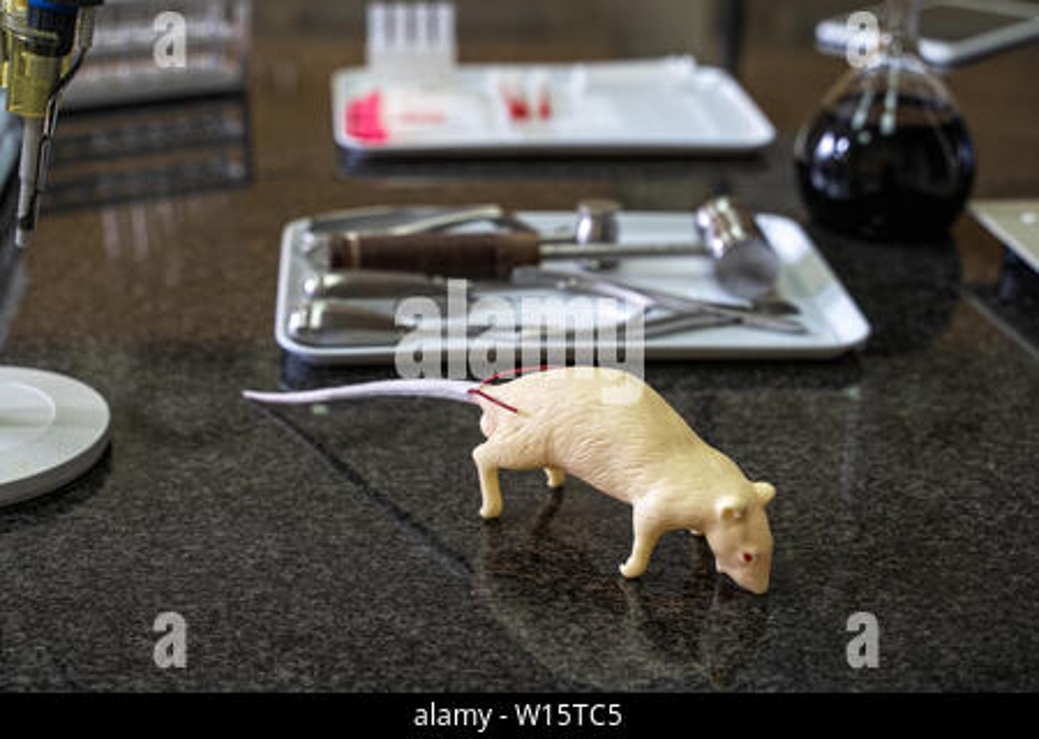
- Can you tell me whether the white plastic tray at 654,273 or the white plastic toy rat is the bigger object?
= white plastic tray
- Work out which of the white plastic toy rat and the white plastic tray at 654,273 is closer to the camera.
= white plastic toy rat
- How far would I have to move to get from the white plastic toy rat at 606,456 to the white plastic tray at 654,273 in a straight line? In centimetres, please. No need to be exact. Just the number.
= 30
